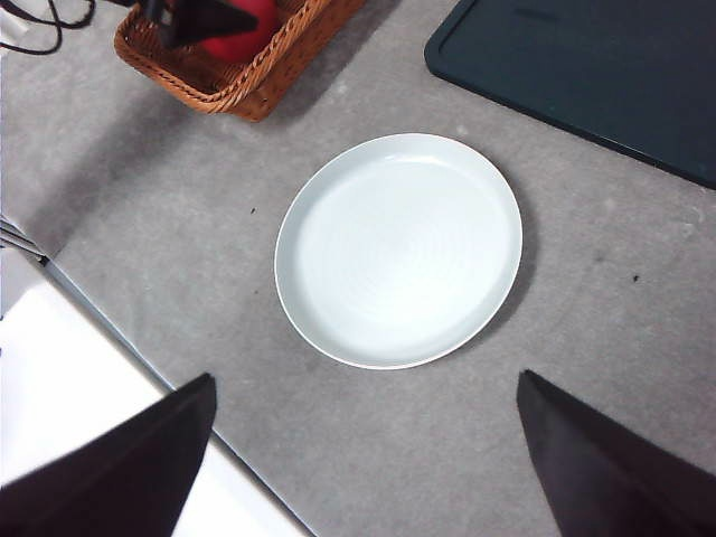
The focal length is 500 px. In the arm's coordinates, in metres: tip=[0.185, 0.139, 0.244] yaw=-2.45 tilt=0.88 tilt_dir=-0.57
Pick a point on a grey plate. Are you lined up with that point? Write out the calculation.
Grey plate: pixel (397, 252)
Where the gripper would land if lowered straight down: (489, 466)
Offset right in the picture ≈ -0.052 m
Offset up in the picture ≈ 0.149 m
Picture right, in the arm's axes = (cos(yaw), sin(yaw)) = (cos(-2.45), sin(-2.45)) = (-0.770, -0.638)
Picture up, in the arm's axes = (-sin(yaw), cos(yaw)) = (0.638, -0.770)
Move = offset right · picture right + offset up · picture up = -0.052 · (-0.770, -0.638) + 0.149 · (0.638, -0.770) = (0.135, -0.082) m
New position = tip + move = (0.185, 0.139) + (0.135, -0.082) = (0.320, 0.057) m
Length of the move = √(0.135² + (-0.082)²) = 0.158 m
Lined up (within 0.02 m)? 0.158 ≥ 0.02, so no
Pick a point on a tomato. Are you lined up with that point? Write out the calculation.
Tomato: pixel (242, 38)
Where the gripper would land if lowered straight down: (489, 466)
Offset right in the picture ≈ -0.176 m
Offset up in the picture ≈ 0.355 m
Picture right, in the arm's axes = (cos(yaw), sin(yaw)) = (cos(-2.45), sin(-2.45)) = (-0.770, -0.638)
Picture up, in the arm's axes = (-sin(yaw), cos(yaw)) = (0.638, -0.770)
Move = offset right · picture right + offset up · picture up = -0.176 · (-0.770, -0.638) + 0.355 · (0.638, -0.770) = (0.362, -0.161) m
New position = tip + move = (0.185, 0.139) + (0.362, -0.161) = (0.547, -0.022) m
Length of the move = √(0.362² + (-0.161)²) = 0.396 m
Lined up (within 0.02 m)? 0.396 ≥ 0.02, so no
